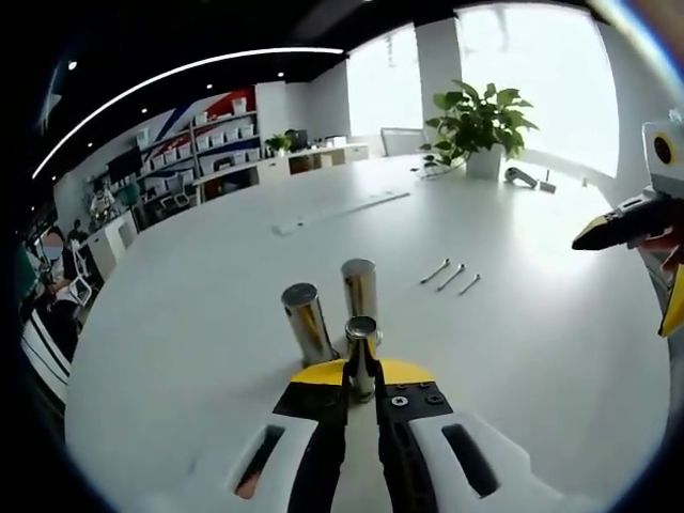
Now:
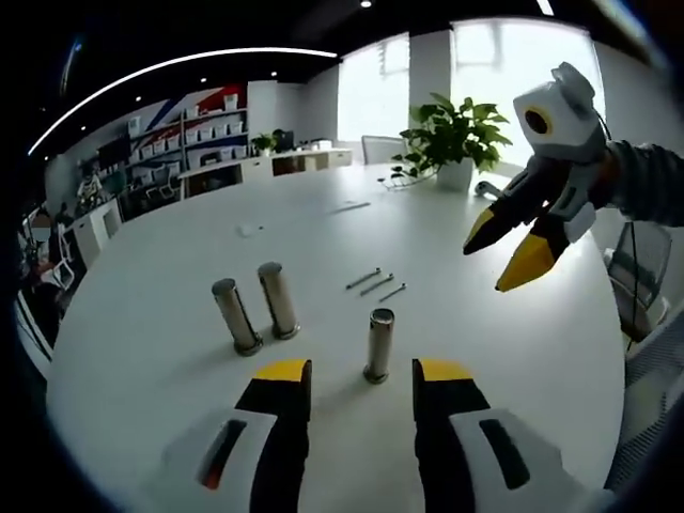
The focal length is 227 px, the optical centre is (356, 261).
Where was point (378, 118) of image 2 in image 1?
[392, 110]
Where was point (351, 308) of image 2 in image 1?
[431, 305]
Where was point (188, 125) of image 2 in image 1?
[198, 132]
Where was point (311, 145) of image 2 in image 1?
[326, 143]
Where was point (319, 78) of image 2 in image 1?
[326, 75]
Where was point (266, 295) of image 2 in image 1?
[351, 299]
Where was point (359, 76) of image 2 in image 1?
[368, 70]
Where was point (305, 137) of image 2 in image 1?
[318, 135]
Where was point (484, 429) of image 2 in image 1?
on the gripper
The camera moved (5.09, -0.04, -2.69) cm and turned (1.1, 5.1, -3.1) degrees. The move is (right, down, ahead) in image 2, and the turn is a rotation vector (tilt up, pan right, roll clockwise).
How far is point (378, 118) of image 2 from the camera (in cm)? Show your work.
Match in image 1: (392, 110)
Lens distortion: too large to triangulate
Depth by eye ≈ 300.5 cm
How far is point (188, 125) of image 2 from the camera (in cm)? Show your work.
Match in image 1: (198, 132)
Lens distortion: too large to triangulate
Depth by eye ≈ 310.0 cm
